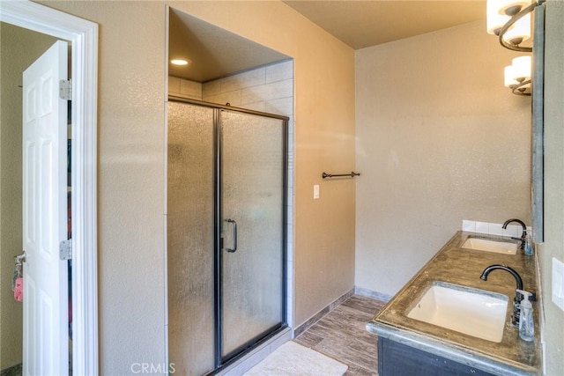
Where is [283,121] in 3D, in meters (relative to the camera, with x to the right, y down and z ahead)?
(0.01, -0.54, 2.54)

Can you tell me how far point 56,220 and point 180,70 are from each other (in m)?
1.89

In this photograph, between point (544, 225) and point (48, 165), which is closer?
point (544, 225)

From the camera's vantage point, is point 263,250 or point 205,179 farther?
point 263,250

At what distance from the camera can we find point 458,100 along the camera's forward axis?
113 inches

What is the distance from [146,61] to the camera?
1.58 metres

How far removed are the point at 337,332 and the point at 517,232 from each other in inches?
68.0

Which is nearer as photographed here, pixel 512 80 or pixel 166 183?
pixel 166 183

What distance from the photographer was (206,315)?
2035mm

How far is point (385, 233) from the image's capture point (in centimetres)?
333

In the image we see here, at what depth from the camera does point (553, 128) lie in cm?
79

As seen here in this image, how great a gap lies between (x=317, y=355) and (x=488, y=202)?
1.94 m

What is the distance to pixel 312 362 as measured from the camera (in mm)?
2320

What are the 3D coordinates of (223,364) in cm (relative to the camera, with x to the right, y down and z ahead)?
(-39, 118, 212)

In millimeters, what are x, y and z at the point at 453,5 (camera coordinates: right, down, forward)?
(1332, -1417, 2461)

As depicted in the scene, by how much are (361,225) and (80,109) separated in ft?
9.37

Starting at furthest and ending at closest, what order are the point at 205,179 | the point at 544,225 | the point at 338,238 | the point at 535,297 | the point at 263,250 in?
the point at 338,238 > the point at 263,250 > the point at 205,179 > the point at 535,297 > the point at 544,225

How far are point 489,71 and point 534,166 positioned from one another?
2292 mm

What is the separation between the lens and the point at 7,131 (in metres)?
2.15

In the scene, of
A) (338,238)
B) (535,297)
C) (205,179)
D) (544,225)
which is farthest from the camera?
(338,238)

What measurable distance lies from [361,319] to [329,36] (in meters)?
2.67

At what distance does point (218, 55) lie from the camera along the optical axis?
8.12 feet

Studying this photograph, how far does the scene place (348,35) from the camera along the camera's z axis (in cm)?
302
